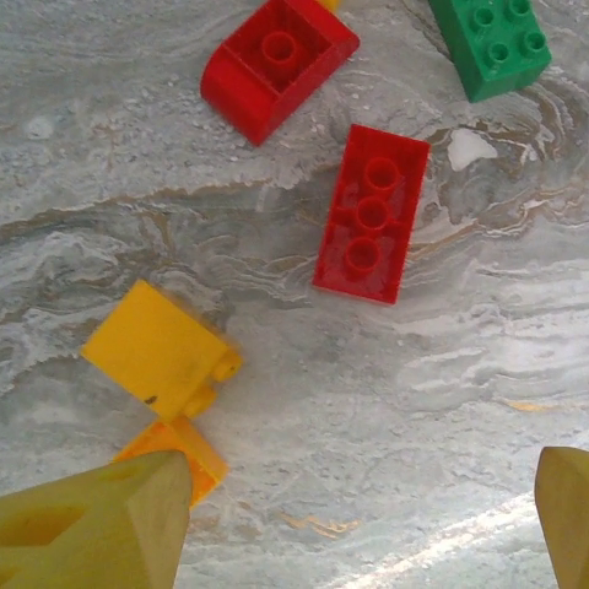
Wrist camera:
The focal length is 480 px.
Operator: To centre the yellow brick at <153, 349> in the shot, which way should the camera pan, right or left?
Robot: left
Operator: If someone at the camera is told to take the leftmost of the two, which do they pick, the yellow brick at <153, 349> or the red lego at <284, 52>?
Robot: the yellow brick
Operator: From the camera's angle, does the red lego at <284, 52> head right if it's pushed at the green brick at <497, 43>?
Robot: yes
